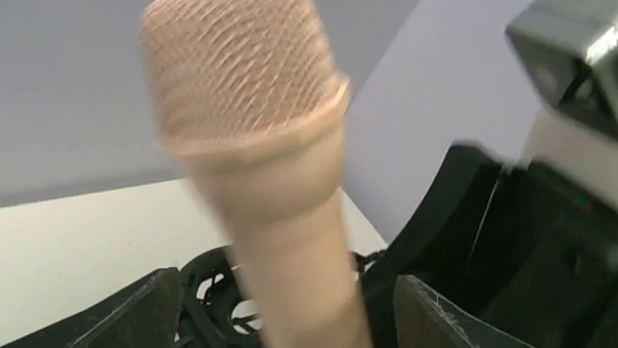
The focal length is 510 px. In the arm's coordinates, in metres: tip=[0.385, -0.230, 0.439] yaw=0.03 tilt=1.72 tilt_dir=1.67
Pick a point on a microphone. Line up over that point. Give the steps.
Microphone: at (251, 94)
Going straight down, the gripper lands at: (284, 283)
Offset right in the image ≈ -0.033 m
Offset up in the image ≈ 0.001 m
Image right, in the arm's axes = (cos(yaw), sin(yaw)) = (cos(0.03), sin(0.03)) = (1.000, 0.030)
Image up, in the arm's axes = (-sin(yaw), cos(yaw)) = (-0.030, 1.000)
Move = offset right * image right + offset up * image up = -0.033 * (1.000, 0.030) + 0.001 * (-0.030, 1.000) = (-0.033, 0.000) m
Target = tip + move = (0.385, -0.230) + (-0.033, 0.000) = (0.352, -0.230) m
Length of the move = sqrt((-0.033)^2 + 0.000^2) = 0.033 m
Lined up before moving (within 0.02 m)? 0.033 >= 0.02, so no
